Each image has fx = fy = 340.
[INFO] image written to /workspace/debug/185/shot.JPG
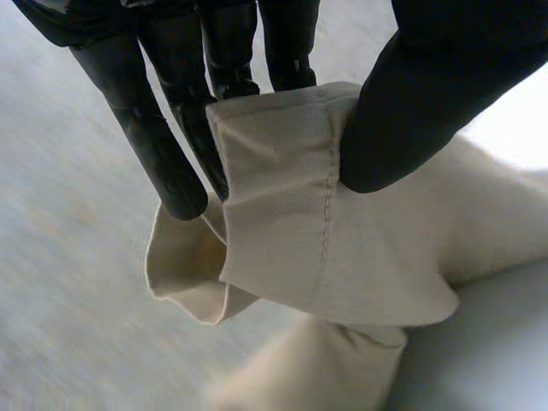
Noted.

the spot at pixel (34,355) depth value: 52.5 centimetres
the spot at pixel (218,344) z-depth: 58.5 centimetres
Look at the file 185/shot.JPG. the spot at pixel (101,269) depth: 55.7 centimetres
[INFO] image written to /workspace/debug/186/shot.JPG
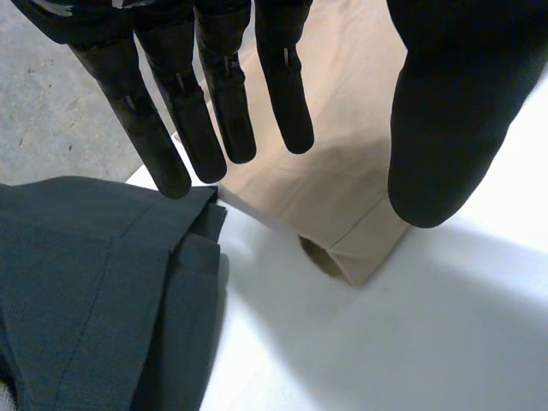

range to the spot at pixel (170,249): 18.1 centimetres
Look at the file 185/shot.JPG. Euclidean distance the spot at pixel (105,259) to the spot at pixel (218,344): 24.2 centimetres
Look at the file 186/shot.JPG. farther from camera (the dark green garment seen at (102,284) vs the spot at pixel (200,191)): the spot at pixel (200,191)
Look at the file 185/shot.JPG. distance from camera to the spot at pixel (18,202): 54.1 centimetres
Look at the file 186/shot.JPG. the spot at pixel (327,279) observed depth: 14.9 centimetres
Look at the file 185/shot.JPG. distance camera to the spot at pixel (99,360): 54.4 centimetres
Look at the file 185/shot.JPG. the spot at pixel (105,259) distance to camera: 56.1 centimetres
